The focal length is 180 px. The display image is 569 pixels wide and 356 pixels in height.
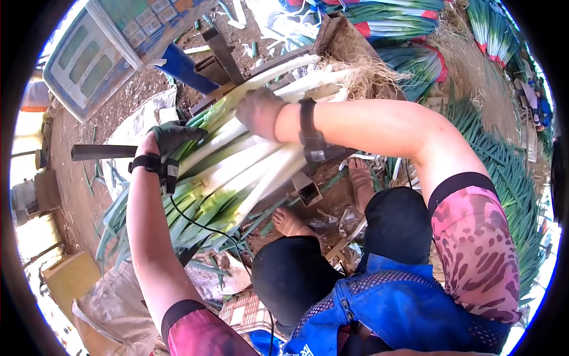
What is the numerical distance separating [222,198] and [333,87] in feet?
1.178

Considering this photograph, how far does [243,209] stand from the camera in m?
0.349

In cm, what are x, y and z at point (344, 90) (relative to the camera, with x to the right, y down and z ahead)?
(11.9, -19.5, 34.0)

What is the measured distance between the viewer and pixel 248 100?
309 mm

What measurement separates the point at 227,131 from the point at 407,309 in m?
0.433

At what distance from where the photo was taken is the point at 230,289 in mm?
766

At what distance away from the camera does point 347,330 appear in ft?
0.541

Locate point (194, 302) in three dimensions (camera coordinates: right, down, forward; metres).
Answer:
(-0.107, 0.137, 0.155)

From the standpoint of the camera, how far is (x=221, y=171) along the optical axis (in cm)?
34.9

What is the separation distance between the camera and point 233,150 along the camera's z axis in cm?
37.6

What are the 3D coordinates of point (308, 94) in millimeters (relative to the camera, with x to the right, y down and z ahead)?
(49, -209, 396)

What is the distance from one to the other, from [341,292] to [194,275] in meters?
0.893

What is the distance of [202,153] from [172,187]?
9.6 cm

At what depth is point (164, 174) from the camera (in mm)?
278

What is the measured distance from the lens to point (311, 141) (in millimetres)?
261

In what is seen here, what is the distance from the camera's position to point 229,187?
13.69 inches
